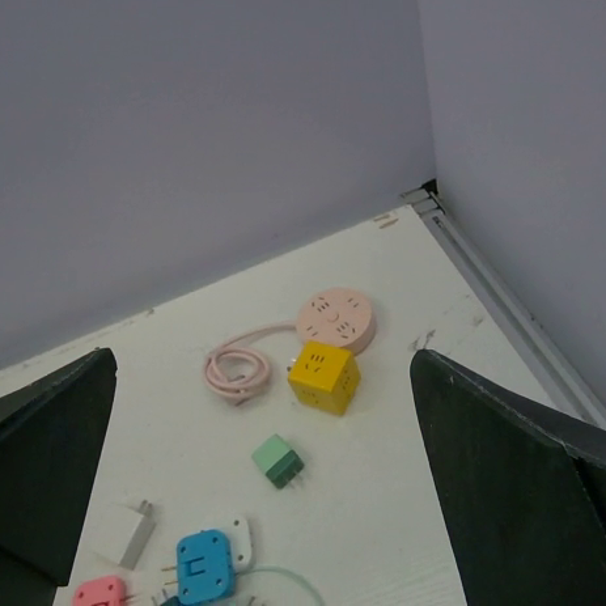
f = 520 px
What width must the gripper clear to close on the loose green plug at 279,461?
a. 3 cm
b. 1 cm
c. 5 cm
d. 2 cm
c
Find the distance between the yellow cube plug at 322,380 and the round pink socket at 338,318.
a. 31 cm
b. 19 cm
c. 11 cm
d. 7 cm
c
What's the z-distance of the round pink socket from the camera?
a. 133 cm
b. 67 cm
b
